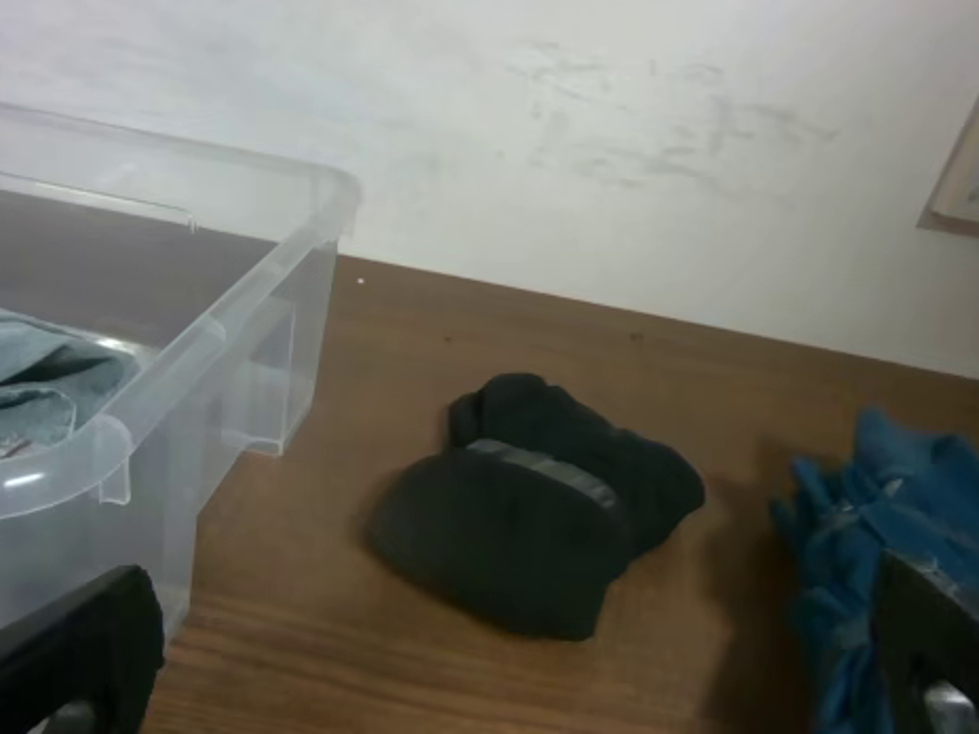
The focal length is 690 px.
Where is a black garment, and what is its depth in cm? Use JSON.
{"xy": [494, 530], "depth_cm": 29.8}
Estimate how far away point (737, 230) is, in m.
0.604
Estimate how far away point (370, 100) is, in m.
0.572
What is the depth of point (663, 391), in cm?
51.8
